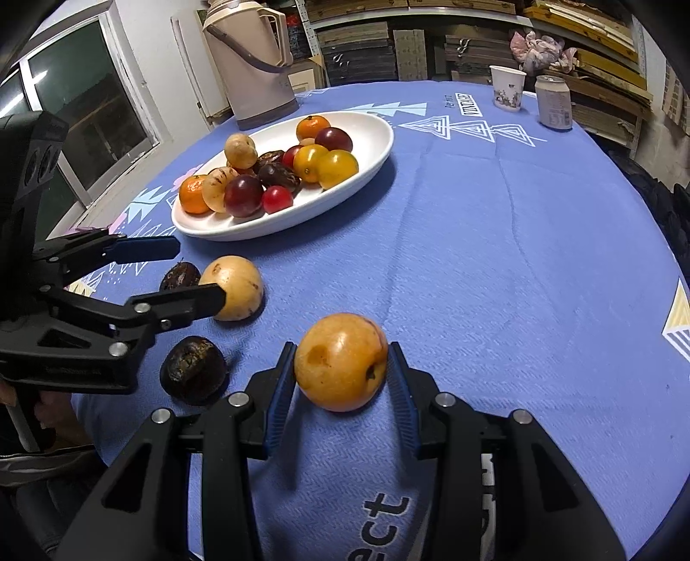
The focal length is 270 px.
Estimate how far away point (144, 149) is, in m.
1.051
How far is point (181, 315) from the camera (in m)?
0.105
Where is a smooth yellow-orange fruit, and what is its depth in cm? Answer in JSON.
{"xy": [340, 362], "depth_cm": 9.6}
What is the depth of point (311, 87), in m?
1.152
